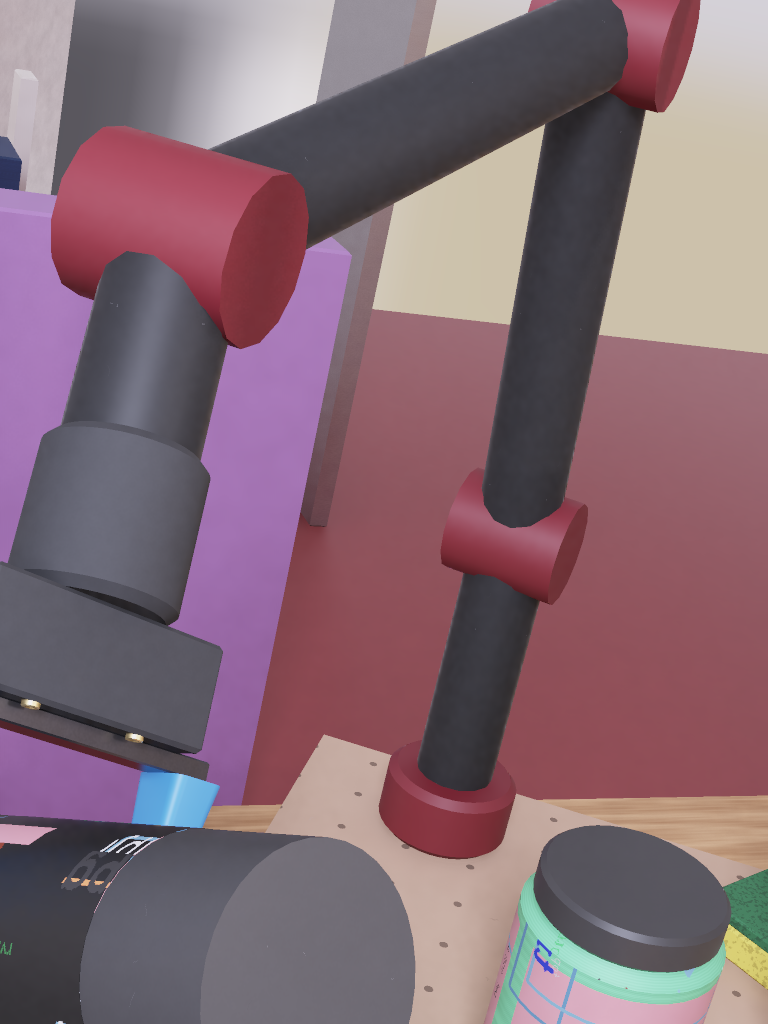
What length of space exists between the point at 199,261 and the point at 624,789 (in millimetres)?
2342

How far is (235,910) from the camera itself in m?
0.302

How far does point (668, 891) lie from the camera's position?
0.570 meters

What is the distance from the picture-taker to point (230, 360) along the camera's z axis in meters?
1.904

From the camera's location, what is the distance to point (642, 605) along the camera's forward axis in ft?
11.264

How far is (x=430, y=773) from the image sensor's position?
2.629 ft

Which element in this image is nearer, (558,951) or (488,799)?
(558,951)

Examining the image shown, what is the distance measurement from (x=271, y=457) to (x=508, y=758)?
0.930 m

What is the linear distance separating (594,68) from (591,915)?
316mm

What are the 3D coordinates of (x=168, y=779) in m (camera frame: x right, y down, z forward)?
(-0.060, 0.075, 0.429)

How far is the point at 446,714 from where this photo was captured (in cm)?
78.8

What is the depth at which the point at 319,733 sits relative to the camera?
262.0 cm

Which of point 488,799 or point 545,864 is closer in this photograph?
point 545,864

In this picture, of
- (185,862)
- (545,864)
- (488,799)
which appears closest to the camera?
(185,862)

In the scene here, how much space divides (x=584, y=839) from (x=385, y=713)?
2.155 m

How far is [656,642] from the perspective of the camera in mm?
3262

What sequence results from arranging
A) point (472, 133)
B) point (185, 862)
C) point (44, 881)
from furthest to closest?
point (472, 133) → point (44, 881) → point (185, 862)

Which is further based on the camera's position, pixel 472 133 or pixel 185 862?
pixel 472 133

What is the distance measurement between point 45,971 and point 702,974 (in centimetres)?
30.2

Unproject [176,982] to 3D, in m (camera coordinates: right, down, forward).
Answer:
(-0.040, 0.092, 0.300)

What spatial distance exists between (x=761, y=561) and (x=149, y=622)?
3.582 m

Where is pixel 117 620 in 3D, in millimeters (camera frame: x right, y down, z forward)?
(-71, 29, 412)

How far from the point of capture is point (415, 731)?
2695mm
